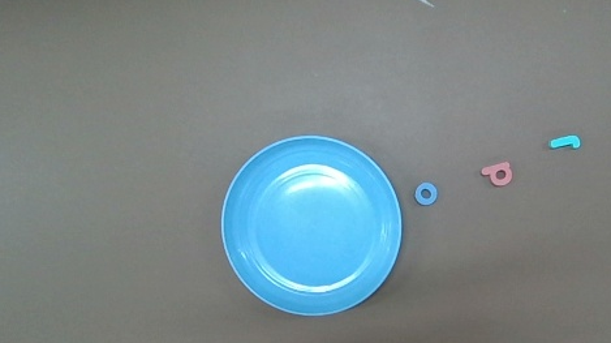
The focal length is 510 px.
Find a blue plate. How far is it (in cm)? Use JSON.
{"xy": [310, 213], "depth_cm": 57.1}
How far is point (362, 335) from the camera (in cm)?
59.4
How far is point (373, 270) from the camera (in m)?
0.57
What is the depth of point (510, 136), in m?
0.57
